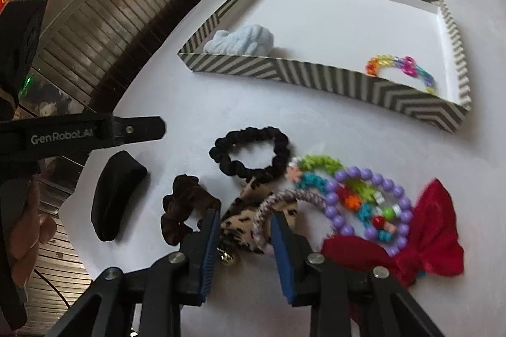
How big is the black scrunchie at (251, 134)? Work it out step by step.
Physical span ≈ 7.3 cm
Opposite edges: (210, 156), (290, 154)
Apparent span = √((290 - 210)² + (156 - 154)²) = 80 px
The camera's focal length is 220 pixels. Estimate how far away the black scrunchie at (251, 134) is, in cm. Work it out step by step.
Distance from the camera = focal length × physical span / apparent span = 220 × 7.3 / 80 = 20.1 cm
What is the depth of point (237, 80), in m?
0.24
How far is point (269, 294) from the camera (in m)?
0.14
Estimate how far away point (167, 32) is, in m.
0.48
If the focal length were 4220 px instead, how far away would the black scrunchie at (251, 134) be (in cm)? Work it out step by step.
Distance from the camera = focal length × physical span / apparent span = 4220 × 7.3 / 80 = 385.1 cm
